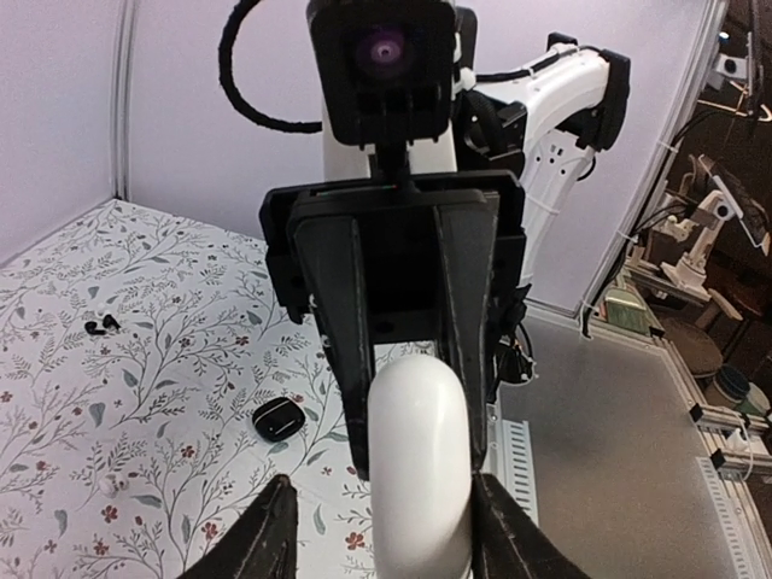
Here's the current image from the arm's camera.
- to reach the floral cloth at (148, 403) do the jaws go right? Answer in JSON.
- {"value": false}
- distance from camera to the floral cloth, in centimetres? Answer in JSON.
- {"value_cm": 38.6}
